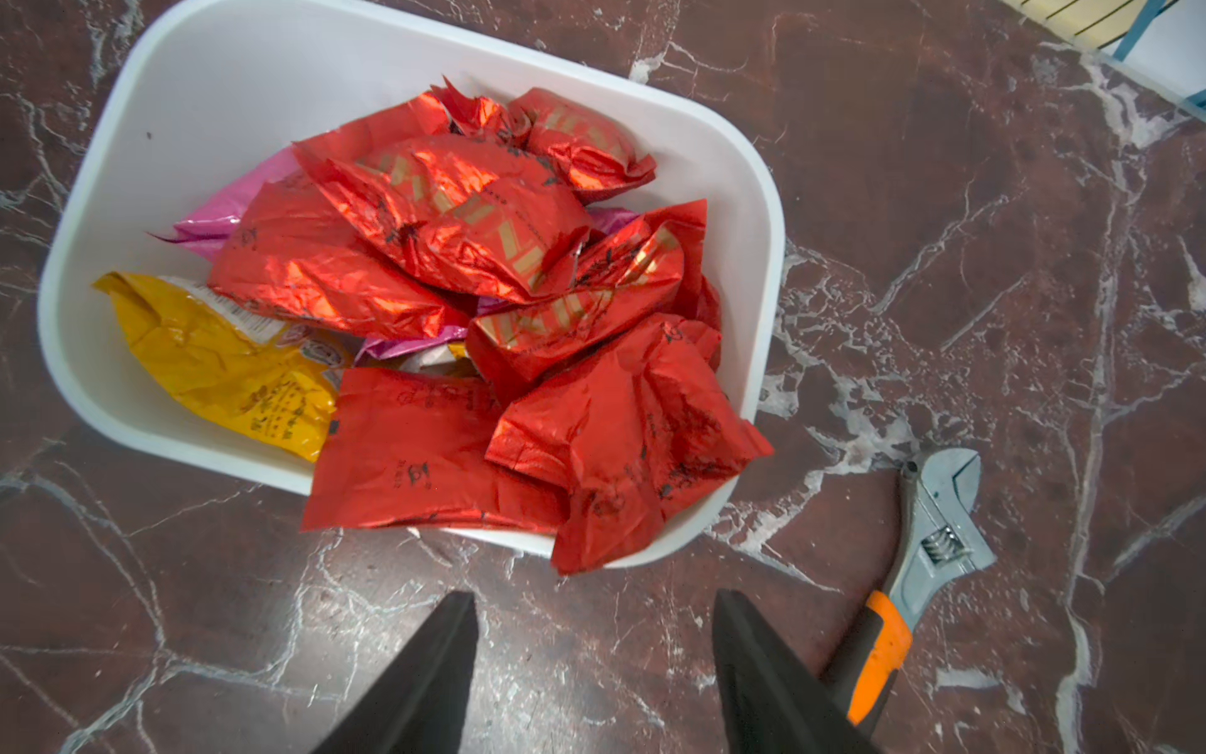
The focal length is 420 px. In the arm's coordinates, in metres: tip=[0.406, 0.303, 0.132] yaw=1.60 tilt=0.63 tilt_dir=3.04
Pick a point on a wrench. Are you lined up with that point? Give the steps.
Wrench: at (927, 542)
Spot straight below the gripper: (585, 578)
Error right in the image: about 0.176 m
Error up in the image: about -0.008 m, after correcting for the viewing angle (in raw pixels, the point is above the landing spot)
Image right, in the arm's axes = (cos(yaw), sin(yaw)) = (cos(1.60), sin(1.60)) = (-0.029, 1.000)
Image up, in the arm's axes = (-sin(yaw), cos(yaw)) = (-1.000, -0.029)
Move = error right * image right + error up * image up = 0.176 * (-0.029, 1.000) + (-0.008) * (-1.000, -0.029) = (0.003, 0.176) m
Target = tip + move = (0.406, 0.303) + (0.003, 0.176) = (0.409, 0.479) m
Length of the move = sqrt(0.003^2 + 0.176^2) = 0.176 m
Lined up (within 0.02 m)? 0.176 >= 0.02, so no
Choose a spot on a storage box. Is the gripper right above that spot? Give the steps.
Storage box: at (228, 98)
Spot straight below the gripper: (585, 578)
Error right in the image: about -0.145 m
Error up in the image: about 0.163 m
Image right, in the arm's axes = (cos(yaw), sin(yaw)) = (cos(1.60), sin(1.60)) = (-0.029, 1.000)
Image up, in the arm's axes = (-sin(yaw), cos(yaw)) = (-1.000, -0.029)
Move = error right * image right + error up * image up = -0.145 * (-0.029, 1.000) + 0.163 * (-1.000, -0.029) = (-0.159, -0.150) m
Target = tip + move = (0.406, 0.303) + (-0.159, -0.150) = (0.247, 0.153) m
Length of the move = sqrt((-0.159)^2 + (-0.150)^2) = 0.219 m
Lined up (within 0.02 m)? 0.219 >= 0.02, so no
